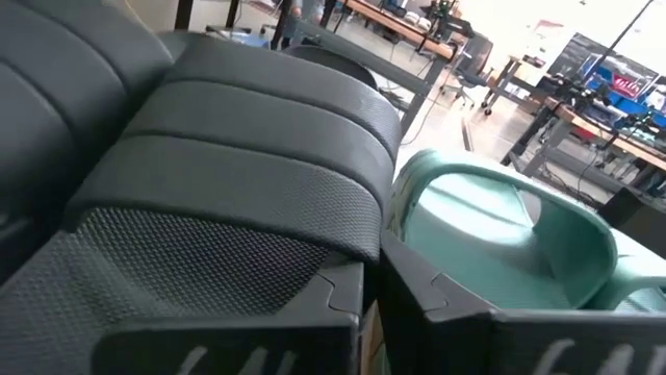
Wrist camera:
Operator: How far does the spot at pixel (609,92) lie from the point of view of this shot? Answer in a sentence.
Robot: The spot at pixel (609,92) sits 126.8 inches from the camera.
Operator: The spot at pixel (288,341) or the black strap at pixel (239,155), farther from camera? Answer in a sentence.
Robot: Of the spot at pixel (288,341) and the black strap at pixel (239,155), the more remote from the camera is the black strap at pixel (239,155).
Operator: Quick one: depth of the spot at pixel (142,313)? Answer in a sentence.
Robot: The photo places the spot at pixel (142,313) at a depth of 3.2 inches.
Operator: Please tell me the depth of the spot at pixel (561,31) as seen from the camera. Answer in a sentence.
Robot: The distance between the lens and the spot at pixel (561,31) is 130.7 inches.
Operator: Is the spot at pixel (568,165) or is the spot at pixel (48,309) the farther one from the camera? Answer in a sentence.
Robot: Given the spot at pixel (568,165) and the spot at pixel (48,309), the farther one from the lens is the spot at pixel (568,165).
